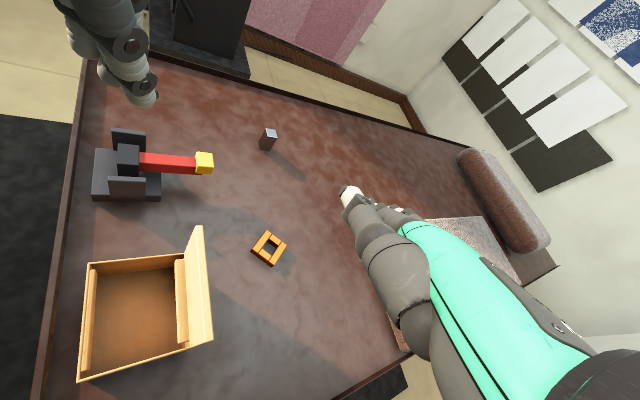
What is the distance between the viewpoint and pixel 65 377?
0.321 meters

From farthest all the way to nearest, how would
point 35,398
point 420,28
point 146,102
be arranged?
point 420,28 > point 35,398 > point 146,102

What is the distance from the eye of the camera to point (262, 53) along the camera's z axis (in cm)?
225.6

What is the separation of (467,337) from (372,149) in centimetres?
99.8

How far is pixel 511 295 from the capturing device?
77 mm

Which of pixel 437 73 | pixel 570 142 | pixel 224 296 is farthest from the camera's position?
pixel 437 73

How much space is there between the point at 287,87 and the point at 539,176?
240.2 cm

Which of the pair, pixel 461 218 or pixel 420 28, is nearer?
pixel 461 218

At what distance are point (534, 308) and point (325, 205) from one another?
0.650 metres

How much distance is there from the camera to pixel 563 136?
6.920ft

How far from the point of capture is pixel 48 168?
996 mm

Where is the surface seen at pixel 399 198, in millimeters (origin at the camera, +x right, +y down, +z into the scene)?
(304, -6, 947)

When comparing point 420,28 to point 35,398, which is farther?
point 420,28

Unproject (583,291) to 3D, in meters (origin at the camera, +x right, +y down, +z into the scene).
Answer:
(2.157, 0.749, 2.027)

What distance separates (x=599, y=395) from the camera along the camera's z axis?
44 mm

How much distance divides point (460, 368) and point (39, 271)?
1278 millimetres

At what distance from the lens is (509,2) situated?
2.429 metres

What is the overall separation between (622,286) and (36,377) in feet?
10.109

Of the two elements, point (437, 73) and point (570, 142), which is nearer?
point (570, 142)

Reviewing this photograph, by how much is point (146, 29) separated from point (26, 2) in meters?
0.532

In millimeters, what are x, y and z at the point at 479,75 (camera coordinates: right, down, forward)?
(1699, -1326, 2638)

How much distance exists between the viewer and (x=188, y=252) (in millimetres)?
364

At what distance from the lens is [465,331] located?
7.0 centimetres
